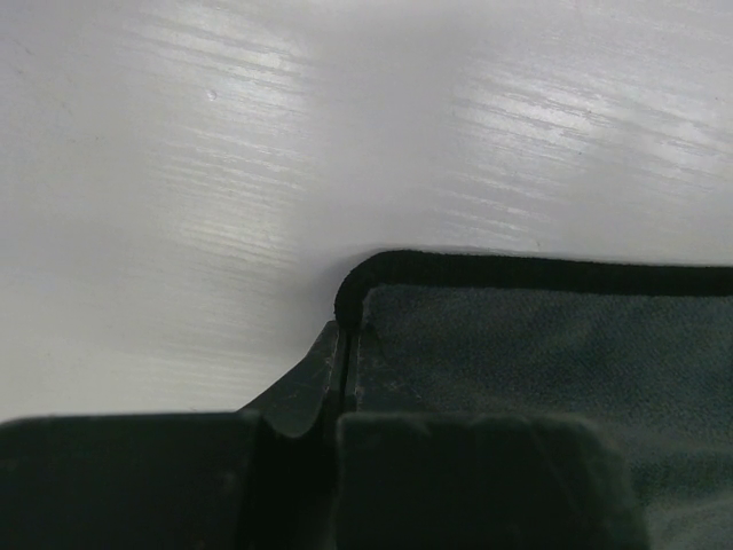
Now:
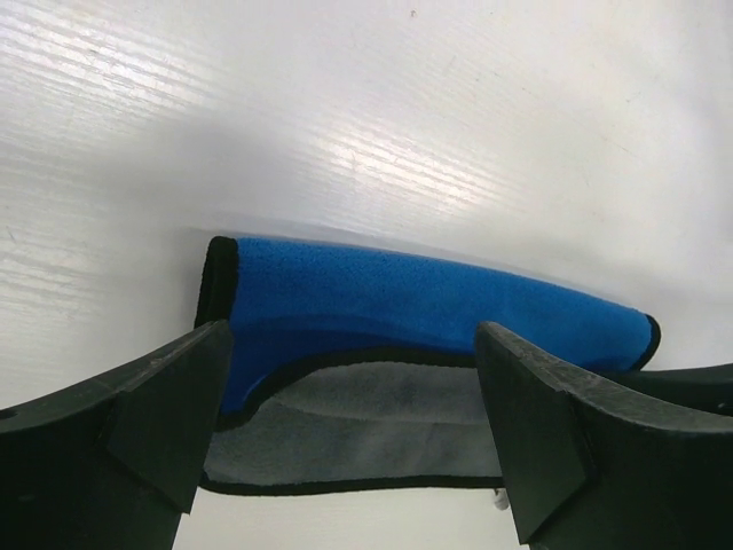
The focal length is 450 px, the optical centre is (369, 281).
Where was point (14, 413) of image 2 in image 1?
on the gripper
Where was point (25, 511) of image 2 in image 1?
on the gripper
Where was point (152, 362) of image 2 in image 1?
on the gripper
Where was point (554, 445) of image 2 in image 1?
on the gripper
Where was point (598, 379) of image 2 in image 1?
on the gripper
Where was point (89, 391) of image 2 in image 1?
on the gripper
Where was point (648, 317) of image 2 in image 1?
out of view
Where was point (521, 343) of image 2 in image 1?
on the gripper
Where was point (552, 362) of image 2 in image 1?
on the gripper
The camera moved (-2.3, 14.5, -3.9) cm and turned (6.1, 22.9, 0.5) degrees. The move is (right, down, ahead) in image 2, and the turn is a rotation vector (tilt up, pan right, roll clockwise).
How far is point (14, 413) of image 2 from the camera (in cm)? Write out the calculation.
Same point in image 1: it moves with the camera, so can't triangulate
Depth by eye ≈ 7.7 cm
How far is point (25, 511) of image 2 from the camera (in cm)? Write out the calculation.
Same point in image 1: it moves with the camera, so can't triangulate
Depth by eye ≈ 6.4 cm
